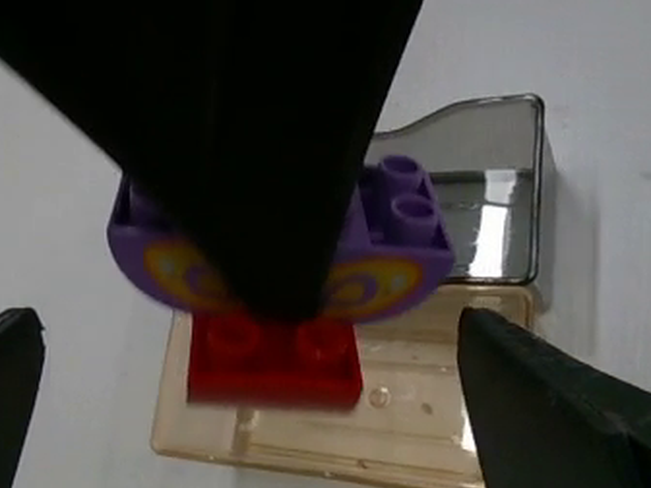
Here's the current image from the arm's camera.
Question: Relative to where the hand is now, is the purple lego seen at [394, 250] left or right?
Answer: Right.

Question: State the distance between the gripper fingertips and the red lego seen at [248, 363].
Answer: 1.6cm.

